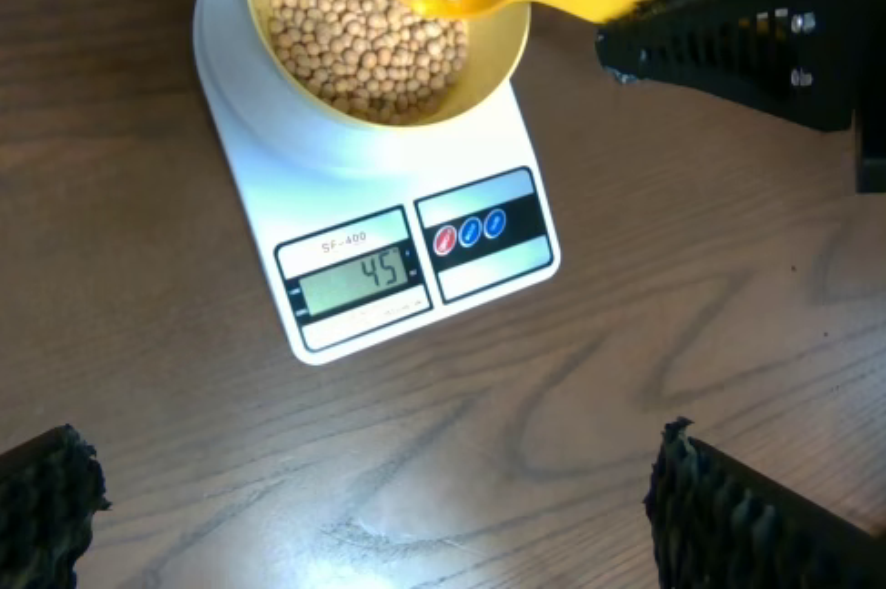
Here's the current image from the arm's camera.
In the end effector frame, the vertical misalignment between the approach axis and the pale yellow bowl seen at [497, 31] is 5 centimetres up.
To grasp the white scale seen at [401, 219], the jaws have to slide right.
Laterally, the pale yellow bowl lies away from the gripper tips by 5 centimetres to the right.
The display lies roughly 20 centimetres from the fingertips.
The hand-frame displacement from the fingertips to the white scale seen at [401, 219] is 1 centimetre to the right, 4 centimetres down and 20 centimetres forward.
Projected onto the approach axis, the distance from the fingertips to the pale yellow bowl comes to 21 centimetres.
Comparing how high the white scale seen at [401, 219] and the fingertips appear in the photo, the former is higher.
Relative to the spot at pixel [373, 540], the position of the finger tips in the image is higher.
